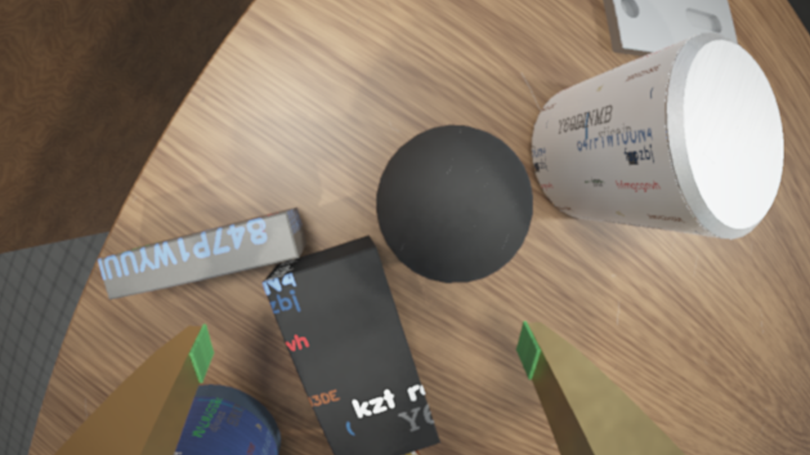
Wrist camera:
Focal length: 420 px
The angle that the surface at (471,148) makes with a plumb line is 51°.
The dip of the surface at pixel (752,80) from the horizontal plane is 0°.
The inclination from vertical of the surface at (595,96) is 0°.
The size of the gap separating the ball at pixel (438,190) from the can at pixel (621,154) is 2.1 cm.
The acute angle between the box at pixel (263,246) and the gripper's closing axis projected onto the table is 13°.
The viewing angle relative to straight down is 10°.
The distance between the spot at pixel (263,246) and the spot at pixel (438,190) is 7.1 cm.
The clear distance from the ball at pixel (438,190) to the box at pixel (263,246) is 3.4 cm.
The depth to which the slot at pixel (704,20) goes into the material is 0.6 cm.
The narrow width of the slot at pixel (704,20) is 1.4 cm.
